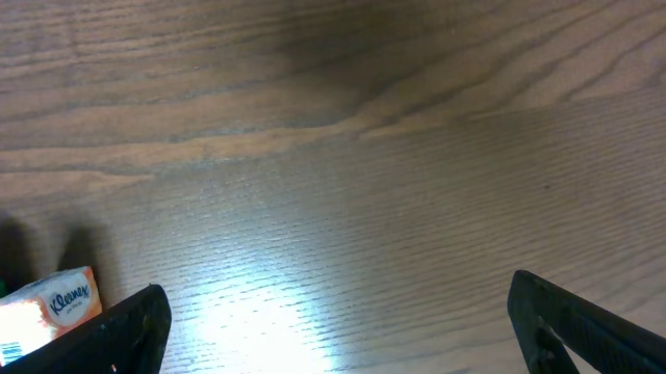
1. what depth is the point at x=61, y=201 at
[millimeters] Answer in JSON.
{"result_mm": 216}
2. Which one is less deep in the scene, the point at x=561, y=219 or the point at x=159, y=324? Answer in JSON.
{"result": "point at x=159, y=324"}
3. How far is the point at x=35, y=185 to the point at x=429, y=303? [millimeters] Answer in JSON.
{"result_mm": 275}
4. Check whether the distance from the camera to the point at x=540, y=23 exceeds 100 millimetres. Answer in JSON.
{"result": true}
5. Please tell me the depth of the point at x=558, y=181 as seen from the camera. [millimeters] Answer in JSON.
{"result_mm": 242}
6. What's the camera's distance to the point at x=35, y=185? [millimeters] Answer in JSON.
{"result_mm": 214}
